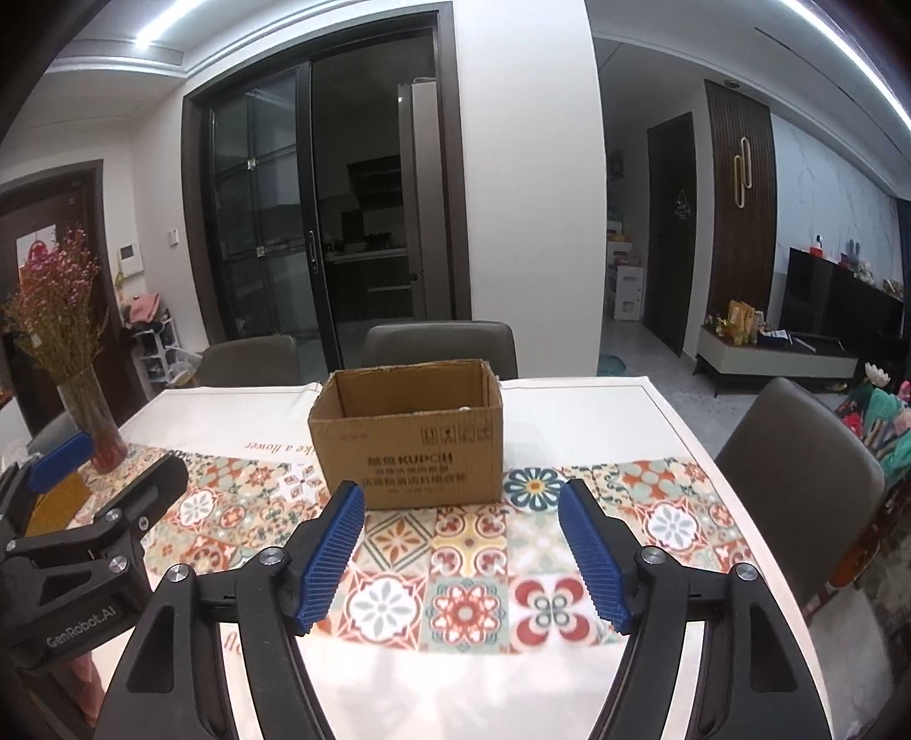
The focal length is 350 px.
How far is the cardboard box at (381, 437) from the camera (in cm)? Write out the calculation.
Physical size ~ 22.7 cm
Edge pixels: (313, 443), (502, 429)
Size in the image = sqrt((502 - 313)**2 + (443 - 429)**2) = 190 px
Depth = focal length * physical size / size in the image = 350 * 22.7 / 190 = 41.8 cm
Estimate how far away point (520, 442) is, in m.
0.581
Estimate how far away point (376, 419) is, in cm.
38.4
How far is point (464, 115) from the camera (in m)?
1.101
